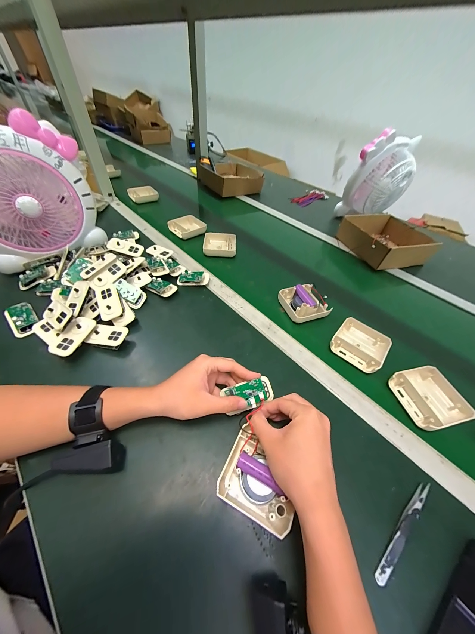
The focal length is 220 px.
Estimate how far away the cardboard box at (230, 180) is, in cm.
95.9
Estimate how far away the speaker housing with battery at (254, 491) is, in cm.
26.7
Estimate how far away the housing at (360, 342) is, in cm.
42.6
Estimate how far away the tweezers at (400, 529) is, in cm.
25.4
